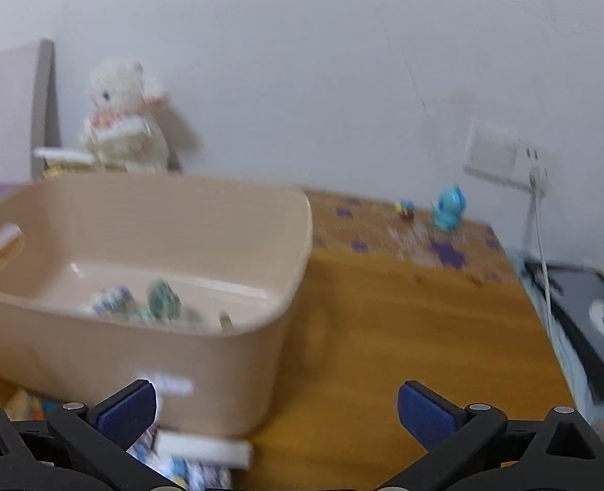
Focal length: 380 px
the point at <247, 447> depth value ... 0.210m
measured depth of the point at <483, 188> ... 0.630m
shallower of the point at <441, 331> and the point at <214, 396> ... the point at <214, 396>
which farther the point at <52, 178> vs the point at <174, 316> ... the point at <52, 178>
